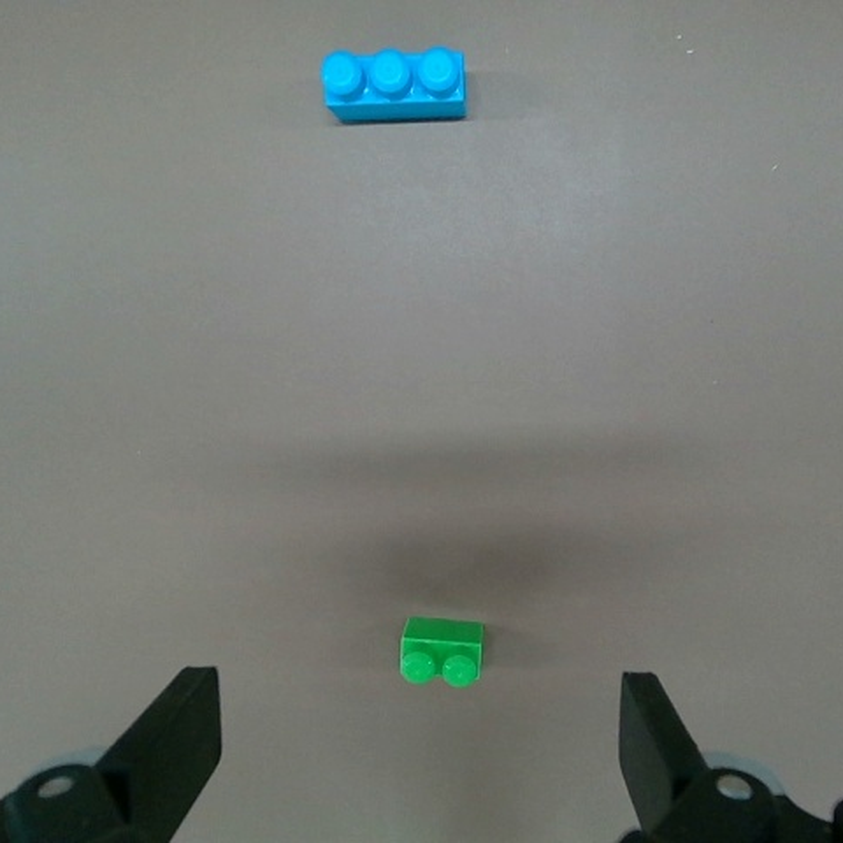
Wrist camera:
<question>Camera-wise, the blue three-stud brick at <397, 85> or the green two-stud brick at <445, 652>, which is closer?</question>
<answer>blue three-stud brick</answer>
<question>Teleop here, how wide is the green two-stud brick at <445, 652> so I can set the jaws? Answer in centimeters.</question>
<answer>6.1</answer>
